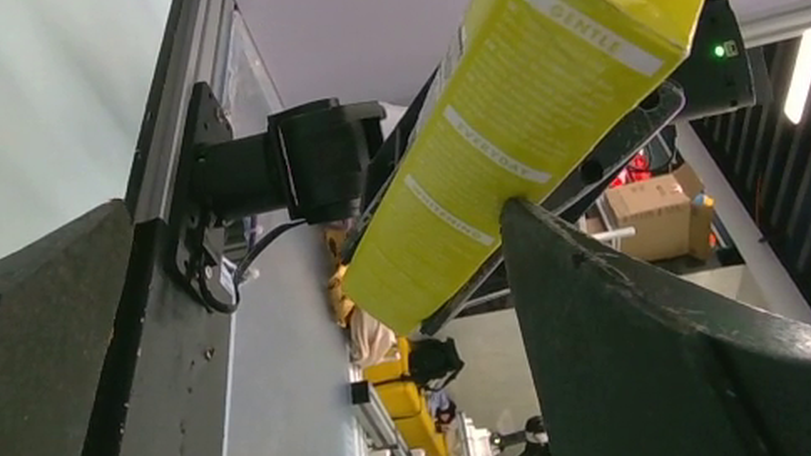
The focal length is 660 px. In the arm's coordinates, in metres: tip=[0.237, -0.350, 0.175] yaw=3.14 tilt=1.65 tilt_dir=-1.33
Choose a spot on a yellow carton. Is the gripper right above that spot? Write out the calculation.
Yellow carton: at (584, 10)
Going straight down, the gripper lands at: (312, 214)
Gap right in the image: about -0.040 m (measured parallel to the ground, though from here the point appears right of the landing spot)
Gap up in the image: about -0.013 m (measured parallel to the ground, though from here the point appears above the landing spot)
Image right, in the arm's axes = (cos(yaw), sin(yaw)) = (cos(3.14), sin(3.14)) = (-1.000, 0.002)
Image up, in the arm's axes = (-sin(yaw), cos(yaw)) = (-0.002, -1.000)
Move = gap right * image right + gap up * image up = -0.040 * (-1.000, 0.002) + (-0.013) * (-0.002, -1.000) = (0.040, 0.013) m
New position = tip + move = (0.237, -0.350) + (0.040, 0.013) = (0.277, -0.337) m
Length of the move = sqrt(0.040^2 + 0.013^2) = 0.042 m
Lined up (within 0.02 m)? 0.042 >= 0.02, so no
